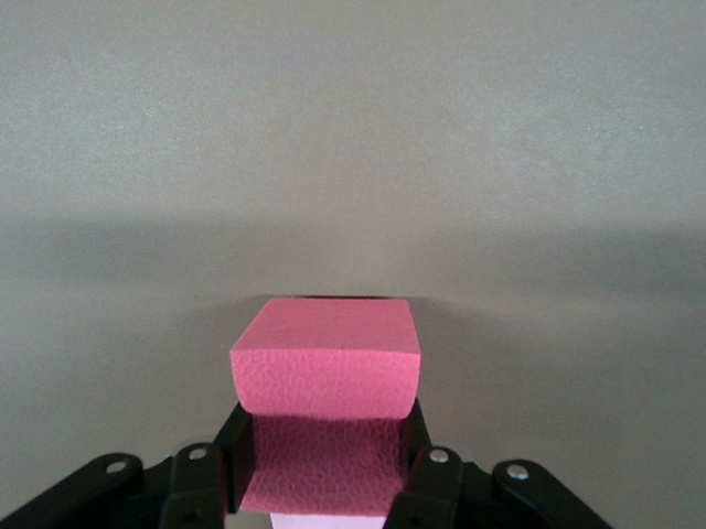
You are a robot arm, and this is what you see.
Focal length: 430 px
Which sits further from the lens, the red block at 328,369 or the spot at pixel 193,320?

It would be the spot at pixel 193,320.

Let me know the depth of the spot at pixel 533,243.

I'd estimate 19.6 cm.

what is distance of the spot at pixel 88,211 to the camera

The depth is 20.1 cm.

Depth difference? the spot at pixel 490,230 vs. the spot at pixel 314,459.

About 5.5 cm further away.

